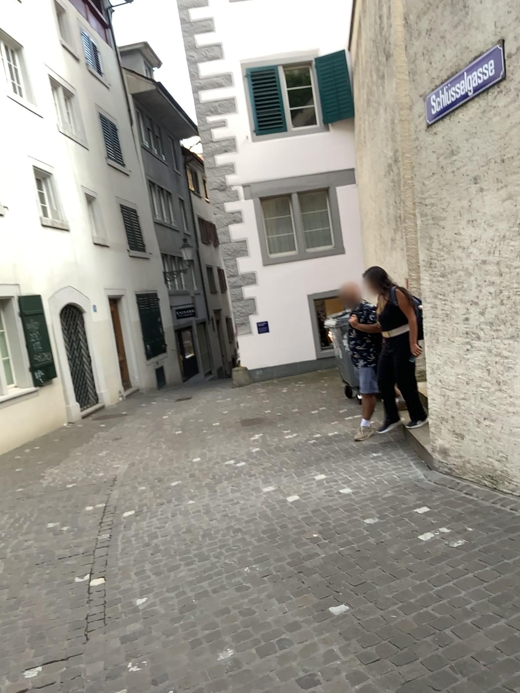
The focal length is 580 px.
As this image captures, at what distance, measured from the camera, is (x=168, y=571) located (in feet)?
12.1

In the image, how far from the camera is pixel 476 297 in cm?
368

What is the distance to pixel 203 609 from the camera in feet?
10.1

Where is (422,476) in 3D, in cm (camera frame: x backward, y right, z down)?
(-434, 123, 103)

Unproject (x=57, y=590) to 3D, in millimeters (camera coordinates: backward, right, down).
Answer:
(-3791, -1323, 1647)

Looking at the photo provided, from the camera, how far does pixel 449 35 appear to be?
12.0ft

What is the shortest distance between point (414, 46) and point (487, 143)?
3.95 ft

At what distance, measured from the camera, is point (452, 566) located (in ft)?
9.43

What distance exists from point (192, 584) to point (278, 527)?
0.82 metres

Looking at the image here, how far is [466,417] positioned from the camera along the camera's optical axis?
12.9ft

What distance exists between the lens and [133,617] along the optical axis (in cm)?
317

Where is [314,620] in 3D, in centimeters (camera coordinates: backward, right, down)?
(-268, 26, 130)

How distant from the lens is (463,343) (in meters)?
3.87

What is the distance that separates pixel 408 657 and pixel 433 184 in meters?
2.96

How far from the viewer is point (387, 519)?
3697mm

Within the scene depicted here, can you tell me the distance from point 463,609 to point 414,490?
1675 mm
